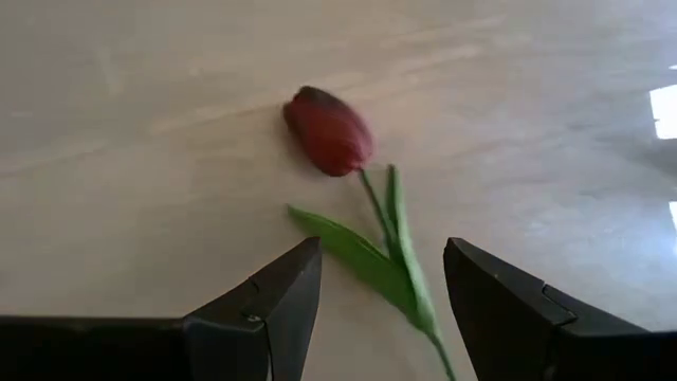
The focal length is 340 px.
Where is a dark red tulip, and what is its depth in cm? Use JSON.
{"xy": [328, 127], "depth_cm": 16.8}
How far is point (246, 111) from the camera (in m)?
0.17
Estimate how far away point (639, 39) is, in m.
0.28
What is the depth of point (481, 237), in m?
0.23
